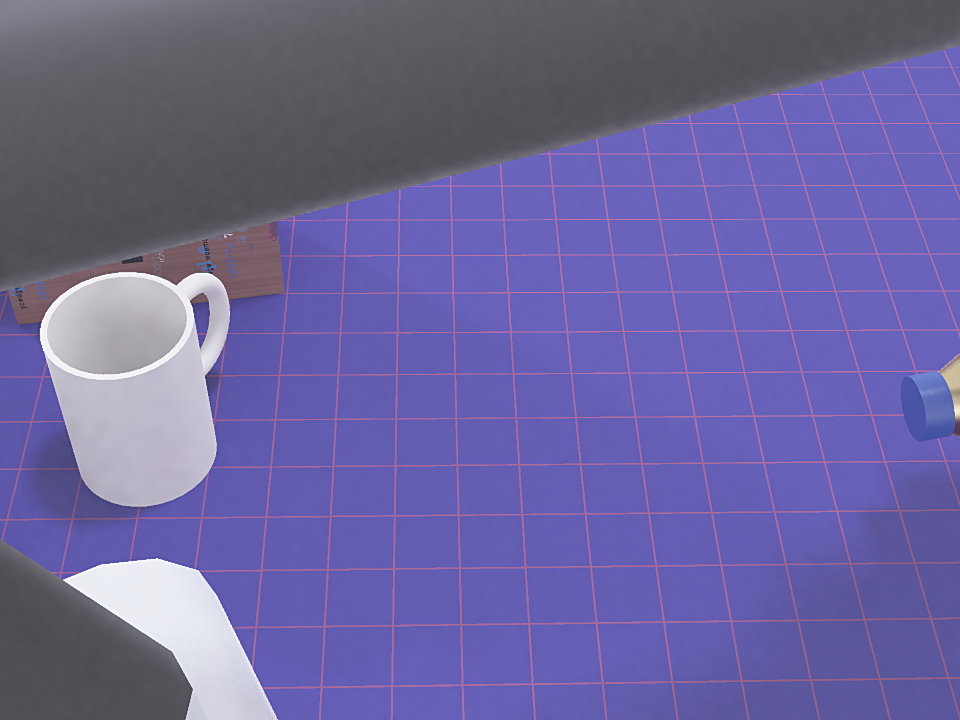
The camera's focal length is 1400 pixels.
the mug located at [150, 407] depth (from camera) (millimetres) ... 633
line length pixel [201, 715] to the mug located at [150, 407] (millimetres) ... 224
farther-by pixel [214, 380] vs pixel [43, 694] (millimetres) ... 366
